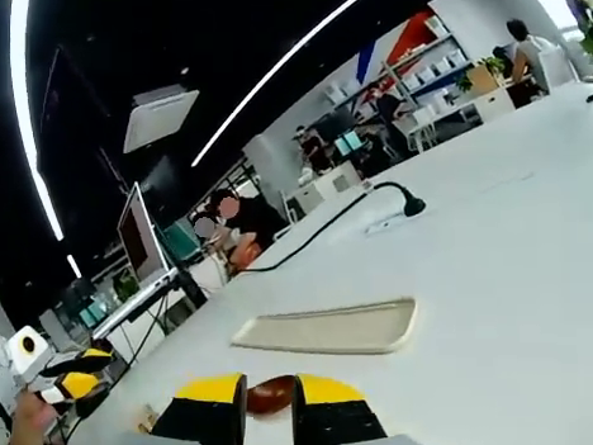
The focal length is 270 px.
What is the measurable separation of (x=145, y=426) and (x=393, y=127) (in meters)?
4.581

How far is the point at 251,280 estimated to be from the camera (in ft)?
1.949

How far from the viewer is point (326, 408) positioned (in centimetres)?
7.4

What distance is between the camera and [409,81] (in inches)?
158.16

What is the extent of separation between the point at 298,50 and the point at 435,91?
7.895 feet

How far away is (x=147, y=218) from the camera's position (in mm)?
579

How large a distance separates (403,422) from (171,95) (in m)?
3.389

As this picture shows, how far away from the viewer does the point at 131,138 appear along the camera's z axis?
277.0 cm

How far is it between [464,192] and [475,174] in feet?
0.231

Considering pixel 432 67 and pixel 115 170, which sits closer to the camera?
pixel 115 170

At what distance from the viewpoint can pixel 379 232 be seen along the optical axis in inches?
15.97

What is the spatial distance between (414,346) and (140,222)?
0.686m

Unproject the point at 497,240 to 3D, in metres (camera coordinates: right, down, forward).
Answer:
(0.186, 0.009, 0.196)

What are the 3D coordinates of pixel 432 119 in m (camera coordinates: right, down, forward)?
(1.518, -1.168, 2.550)

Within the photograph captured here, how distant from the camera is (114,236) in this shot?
15.579 ft

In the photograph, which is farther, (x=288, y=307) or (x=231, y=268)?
(x=231, y=268)

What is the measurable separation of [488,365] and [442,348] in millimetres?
38

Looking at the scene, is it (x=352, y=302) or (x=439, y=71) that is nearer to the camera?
(x=352, y=302)

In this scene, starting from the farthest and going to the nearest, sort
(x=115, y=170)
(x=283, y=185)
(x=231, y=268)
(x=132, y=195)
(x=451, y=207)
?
1. (x=283, y=185)
2. (x=231, y=268)
3. (x=115, y=170)
4. (x=132, y=195)
5. (x=451, y=207)

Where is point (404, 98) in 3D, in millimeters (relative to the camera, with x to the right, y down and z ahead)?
(1965, -2259, 4173)

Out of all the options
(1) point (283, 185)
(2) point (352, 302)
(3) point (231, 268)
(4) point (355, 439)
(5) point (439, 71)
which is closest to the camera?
(4) point (355, 439)

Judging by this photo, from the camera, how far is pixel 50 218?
2.639 m

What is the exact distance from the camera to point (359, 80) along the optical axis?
4.690 meters
